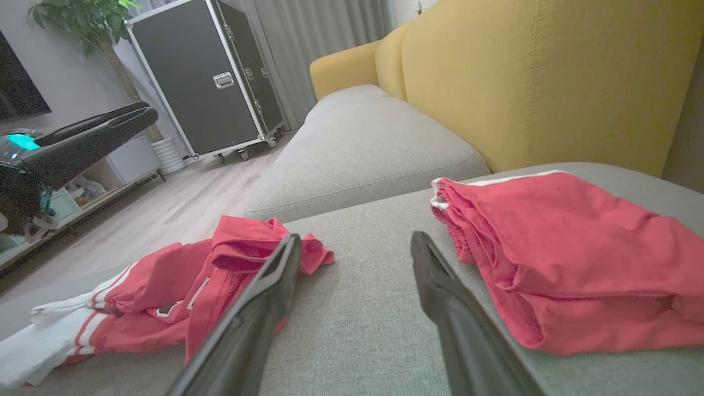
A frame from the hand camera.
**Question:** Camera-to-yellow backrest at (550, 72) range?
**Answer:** 0.42 m

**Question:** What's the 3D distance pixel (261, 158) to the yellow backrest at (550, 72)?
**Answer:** 2.38 m

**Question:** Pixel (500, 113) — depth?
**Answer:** 0.52 m

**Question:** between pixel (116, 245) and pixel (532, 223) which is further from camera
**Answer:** pixel (116, 245)

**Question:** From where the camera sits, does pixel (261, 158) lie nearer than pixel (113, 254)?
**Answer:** no

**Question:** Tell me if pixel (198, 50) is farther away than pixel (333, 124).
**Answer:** yes

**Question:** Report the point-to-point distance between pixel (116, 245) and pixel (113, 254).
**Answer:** 0.12 m

